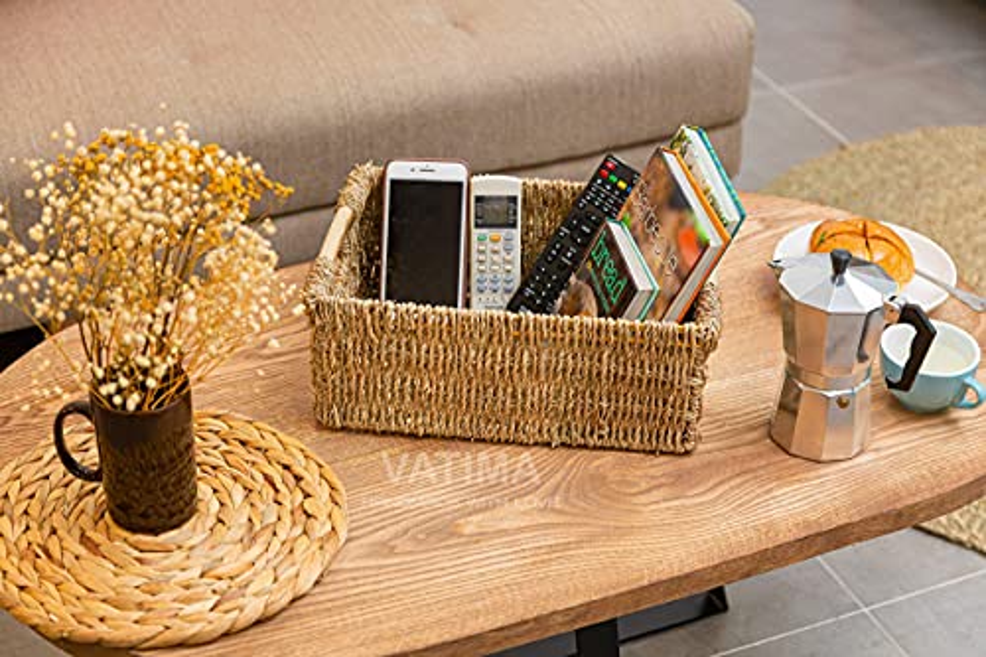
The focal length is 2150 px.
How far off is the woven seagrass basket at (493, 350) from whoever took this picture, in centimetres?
179.3cm

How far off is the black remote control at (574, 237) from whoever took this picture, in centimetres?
194.6cm

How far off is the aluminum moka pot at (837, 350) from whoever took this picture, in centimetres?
177.4cm

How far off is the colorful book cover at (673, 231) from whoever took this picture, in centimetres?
181.7cm

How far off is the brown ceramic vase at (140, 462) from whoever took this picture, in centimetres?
165.0cm

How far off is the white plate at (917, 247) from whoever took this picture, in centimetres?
213.9cm

